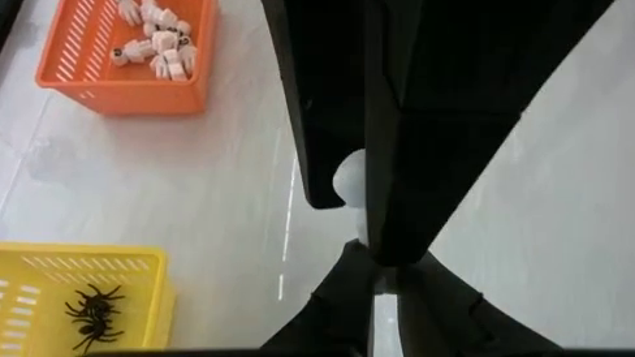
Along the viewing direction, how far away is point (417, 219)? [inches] Roughly 3.1 inches
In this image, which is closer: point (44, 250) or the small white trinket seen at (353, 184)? The small white trinket seen at (353, 184)
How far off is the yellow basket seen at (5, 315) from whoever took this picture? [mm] Roughly 270 millimetres
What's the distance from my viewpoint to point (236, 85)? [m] Roughly 0.369 metres
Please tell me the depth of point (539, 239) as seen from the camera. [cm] Roughly 30.1 centimetres
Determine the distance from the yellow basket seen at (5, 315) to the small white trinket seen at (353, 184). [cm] Roughly 27.5 centimetres
